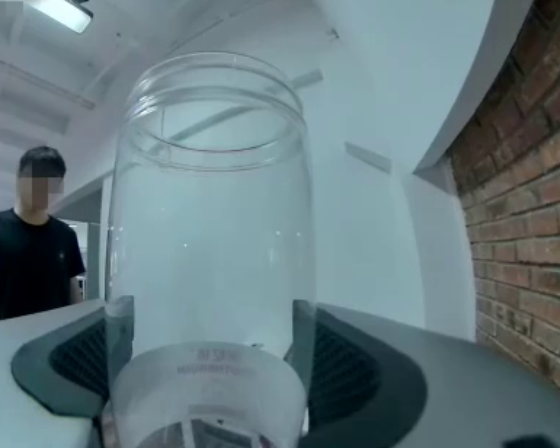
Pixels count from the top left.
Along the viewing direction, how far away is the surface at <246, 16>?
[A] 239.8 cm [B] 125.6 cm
B
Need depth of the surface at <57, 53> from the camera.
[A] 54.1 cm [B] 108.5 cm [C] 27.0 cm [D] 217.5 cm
B
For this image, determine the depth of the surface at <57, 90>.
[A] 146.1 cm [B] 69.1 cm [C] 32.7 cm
A
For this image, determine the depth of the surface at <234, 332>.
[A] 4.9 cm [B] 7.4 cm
B
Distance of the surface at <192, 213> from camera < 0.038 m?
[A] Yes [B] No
B
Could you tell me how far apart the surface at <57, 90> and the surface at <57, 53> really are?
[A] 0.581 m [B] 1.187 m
A
